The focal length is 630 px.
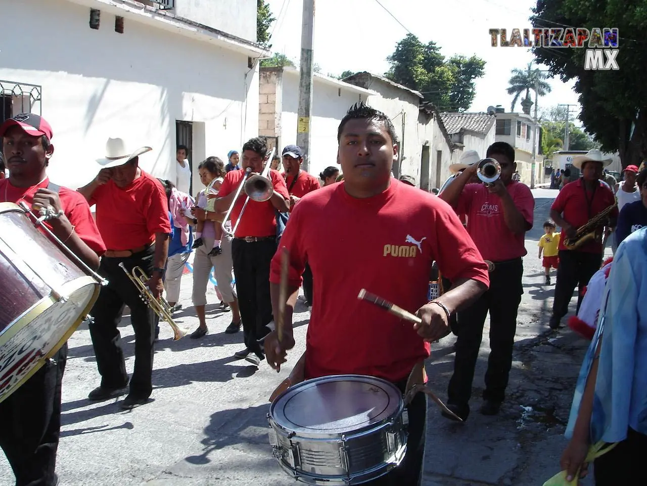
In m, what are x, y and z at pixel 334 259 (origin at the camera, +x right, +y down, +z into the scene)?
(0.05, 0.07, 2.58)

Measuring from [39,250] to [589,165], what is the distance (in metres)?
6.17

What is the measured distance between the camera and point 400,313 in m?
2.21

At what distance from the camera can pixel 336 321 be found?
2590 mm

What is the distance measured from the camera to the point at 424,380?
2568 millimetres

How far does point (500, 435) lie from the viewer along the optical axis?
14.7 ft

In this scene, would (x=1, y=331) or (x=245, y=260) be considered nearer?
(x=1, y=331)

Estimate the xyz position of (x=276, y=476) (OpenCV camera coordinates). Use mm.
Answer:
(-291, 1431, 3881)

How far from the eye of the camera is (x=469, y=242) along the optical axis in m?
2.61

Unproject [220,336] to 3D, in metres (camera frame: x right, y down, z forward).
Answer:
(-1.14, 1.04, 6.98)

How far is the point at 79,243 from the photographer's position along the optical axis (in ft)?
10.7

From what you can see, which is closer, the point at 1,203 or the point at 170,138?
the point at 1,203

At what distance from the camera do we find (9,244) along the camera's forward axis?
2.55m

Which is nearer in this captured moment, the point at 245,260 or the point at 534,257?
the point at 245,260

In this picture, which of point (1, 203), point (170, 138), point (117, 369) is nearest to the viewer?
point (1, 203)

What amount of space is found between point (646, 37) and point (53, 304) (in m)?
17.4

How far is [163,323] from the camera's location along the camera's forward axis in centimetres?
766

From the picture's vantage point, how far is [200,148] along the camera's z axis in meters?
13.9

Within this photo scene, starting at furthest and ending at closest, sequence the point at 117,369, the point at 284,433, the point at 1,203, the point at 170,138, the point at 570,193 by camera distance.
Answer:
1. the point at 170,138
2. the point at 570,193
3. the point at 117,369
4. the point at 1,203
5. the point at 284,433

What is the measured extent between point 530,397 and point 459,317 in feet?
3.89

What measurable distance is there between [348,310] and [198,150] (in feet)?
39.1

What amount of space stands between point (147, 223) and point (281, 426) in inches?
122

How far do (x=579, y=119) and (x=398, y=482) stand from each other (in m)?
24.4
